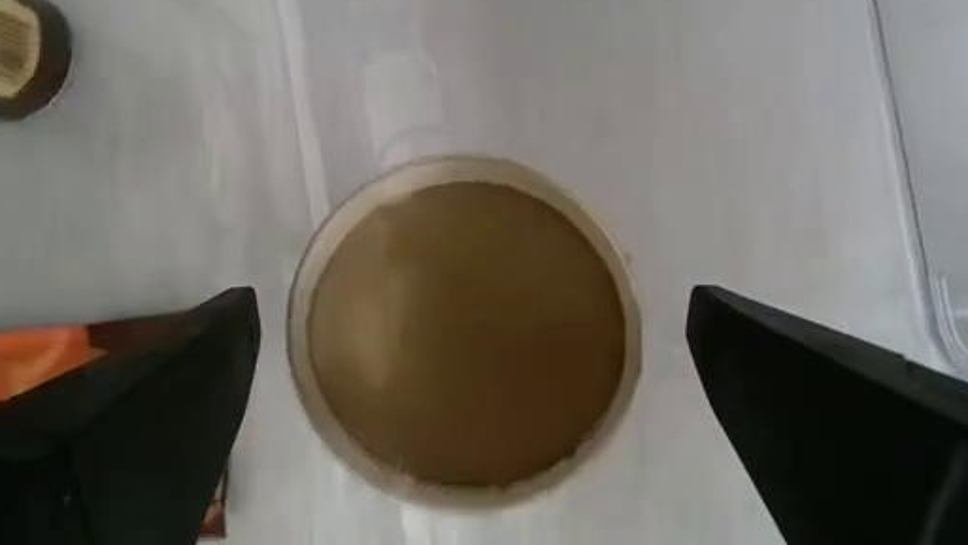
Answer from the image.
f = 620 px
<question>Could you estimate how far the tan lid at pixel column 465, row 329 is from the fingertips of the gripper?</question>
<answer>Approximately 0.5 centimeters.</answer>
